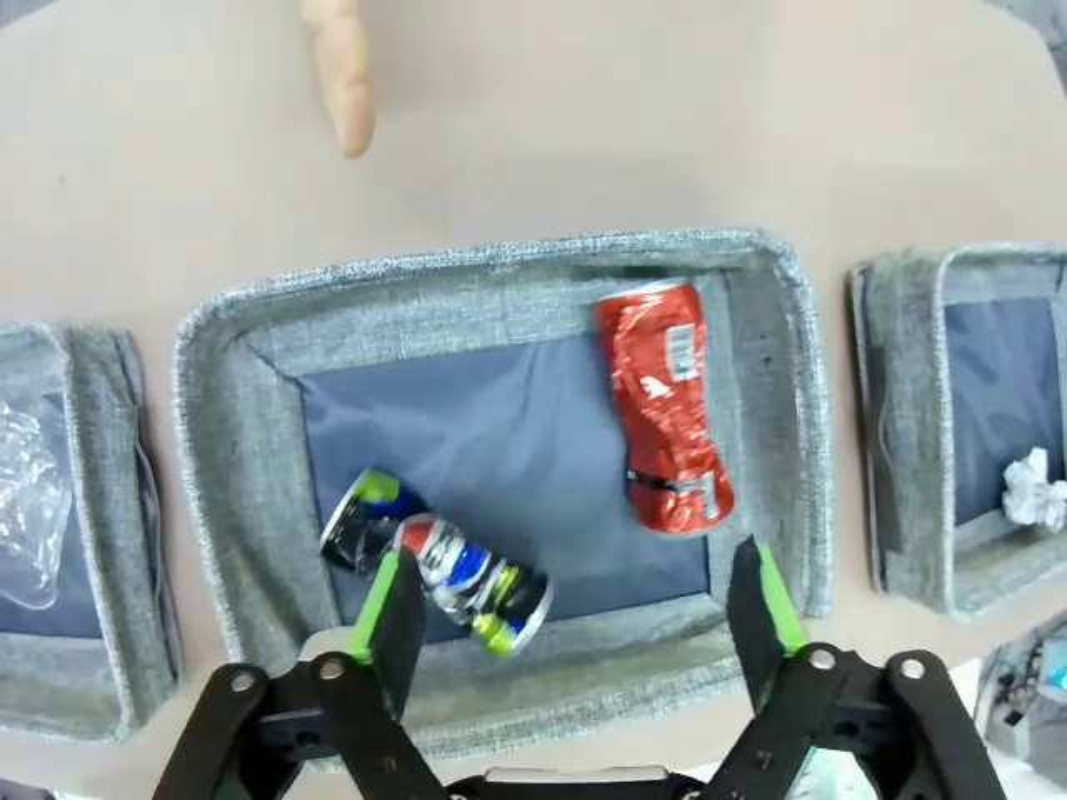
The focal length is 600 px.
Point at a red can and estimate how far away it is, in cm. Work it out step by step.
Position in the image: (654, 332)
Edge pixels: (644, 287), (688, 531)
Size in pixels = √((688 − 644)² + (531 − 287)²) = 248 px
Real size ≈ 11.9 cm
Distance = focal length × real size ÷ size in pixels = 600 × 11.9 ÷ 248 = 28.8 cm
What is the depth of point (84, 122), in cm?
28.0
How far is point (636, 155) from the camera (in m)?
0.330
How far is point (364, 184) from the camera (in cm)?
30.9
